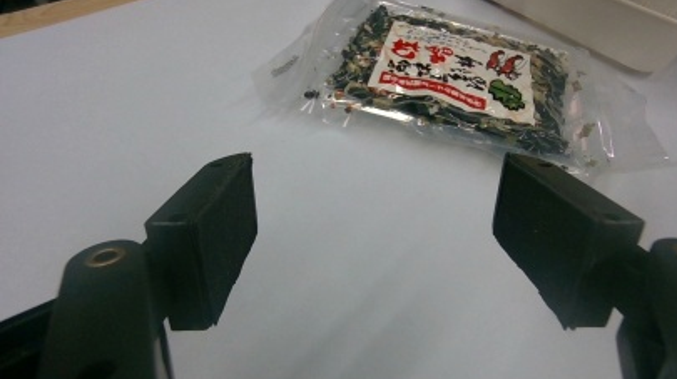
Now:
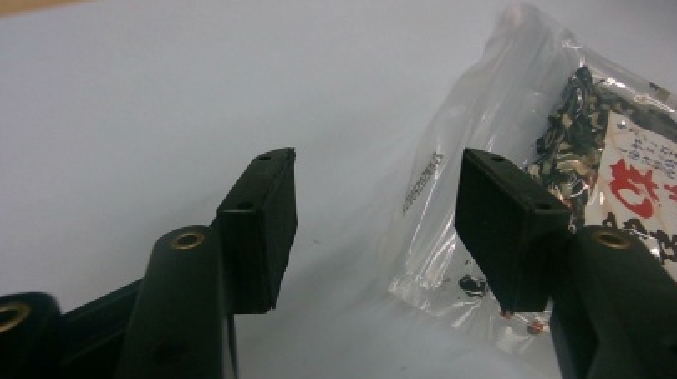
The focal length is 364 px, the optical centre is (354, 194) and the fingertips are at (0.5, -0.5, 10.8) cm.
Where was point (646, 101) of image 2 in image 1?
[419, 14]
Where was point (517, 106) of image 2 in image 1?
[338, 24]
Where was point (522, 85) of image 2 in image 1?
[341, 16]
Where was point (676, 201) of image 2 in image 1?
[429, 51]
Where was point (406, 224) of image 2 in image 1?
[276, 81]
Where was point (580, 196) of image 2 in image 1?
[373, 55]
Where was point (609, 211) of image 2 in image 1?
[389, 59]
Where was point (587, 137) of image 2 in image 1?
[379, 32]
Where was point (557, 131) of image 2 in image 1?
[362, 32]
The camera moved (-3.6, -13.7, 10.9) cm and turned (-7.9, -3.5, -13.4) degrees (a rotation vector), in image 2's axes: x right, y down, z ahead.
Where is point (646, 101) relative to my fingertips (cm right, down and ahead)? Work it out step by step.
Match in image 1: (419, 14)
Lens distortion: small
Corrected for the turn = (419, 14) rotated by (7.9, 3.5, 13.4) degrees = (499, -31)
Disparity in x = 499 - 646 = -147 px
Pixels from centre = 499 - 354 = 145 px
Depth = (focal length * move right - pixels from centre * move ahead) / disparity = (364 * (-3.6) - 145 * 10.9) / (-147) = (-1310.4 - 1580.5) / (-147) = -2890.9 / (-147) = 19.7 cm
Right of the camera ~ 16.0 cm
Down from the camera ~ -5.1 cm
From the fingertips = (right, down, depth) - fingertips = (16.0, -5.1, 19.7) - (0.5, -0.5, 10.8) = (15.5, -4.6, 8.9) cm
Is that point where the fingertips would close? no
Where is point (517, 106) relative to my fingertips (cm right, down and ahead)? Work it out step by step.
Match in image 1: (338, 24)
Lens distortion: small
Corrected for the turn = (338, 24) rotated by (7.9, 3.5, 13.4) degrees = (409, -38)
Disparity in y = -38 - 106 = -144 px
Pixels from centre = -38 - 194 = -232 px
Depth = (focal length * move down - pixels from centre * move ahead) / disparity = (364 * (-13.7) - (-232) * 10.9) / (-144) = (-4986.8 - (-2528.8)) / (-144) = -2458 / (-144) = 17.1 cm
Right of the camera = (x - centre x) * depth / focal length = (517 - 354) * 17.1 / 364 = 7.7 cm
Down from the camera = (y - centre y) * depth / focal length = (106 - 194) * 17.1 / 364 = -4.1 cm
From the fingertips = (right, down, depth) - fingertips = (7.7, -4.1, 17.1) - (0.5, -0.5, 10.8) = (7.2, -3.6, 6.3) cm
Is that point where the fingertips would close? no
